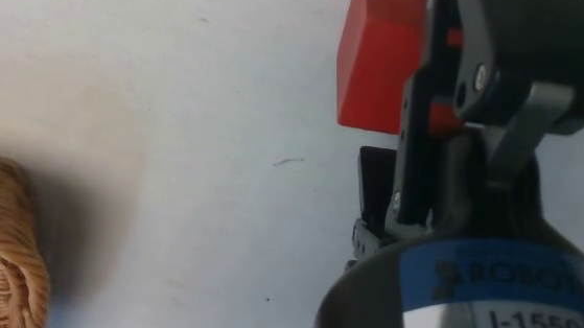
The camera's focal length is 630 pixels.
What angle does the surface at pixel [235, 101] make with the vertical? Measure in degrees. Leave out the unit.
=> 90
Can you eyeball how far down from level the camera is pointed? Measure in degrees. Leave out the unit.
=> 45
